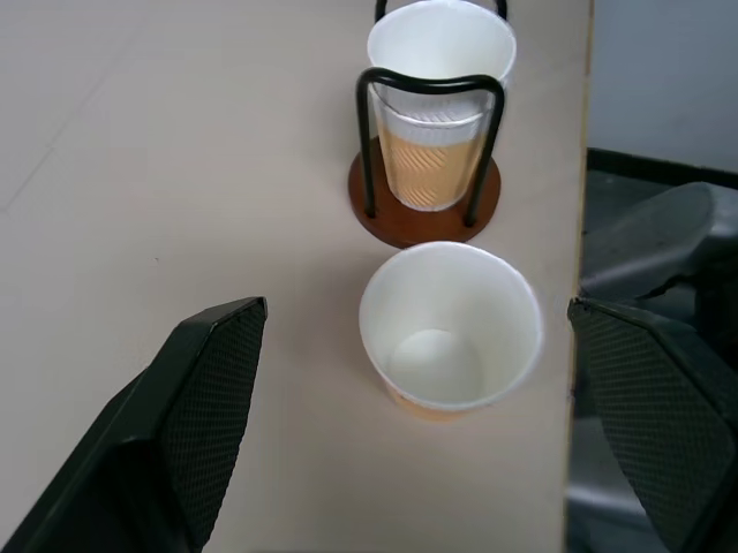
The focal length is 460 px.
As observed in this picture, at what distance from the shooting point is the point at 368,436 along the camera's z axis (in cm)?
24.5

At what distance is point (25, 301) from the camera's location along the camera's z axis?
11.58 inches

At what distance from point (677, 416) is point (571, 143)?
30.3cm

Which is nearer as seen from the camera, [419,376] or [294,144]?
[419,376]

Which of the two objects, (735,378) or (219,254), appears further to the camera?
(219,254)

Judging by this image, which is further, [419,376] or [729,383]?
[419,376]

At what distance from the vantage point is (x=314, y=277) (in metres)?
0.29

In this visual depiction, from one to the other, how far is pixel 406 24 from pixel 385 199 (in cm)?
10.6

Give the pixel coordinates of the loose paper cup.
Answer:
(451,327)

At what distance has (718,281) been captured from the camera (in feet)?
1.14

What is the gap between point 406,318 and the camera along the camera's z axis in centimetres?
25.1

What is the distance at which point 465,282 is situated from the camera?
0.22 m

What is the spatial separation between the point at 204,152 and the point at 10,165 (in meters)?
0.15

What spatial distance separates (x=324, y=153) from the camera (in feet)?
1.11

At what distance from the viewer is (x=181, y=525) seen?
0.216 feet

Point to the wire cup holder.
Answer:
[423, 205]

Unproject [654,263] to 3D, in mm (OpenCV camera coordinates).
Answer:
(282, -15, 443)

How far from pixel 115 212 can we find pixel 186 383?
0.31m

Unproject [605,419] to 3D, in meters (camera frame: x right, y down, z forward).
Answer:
(0.048, 0.029, 0.090)
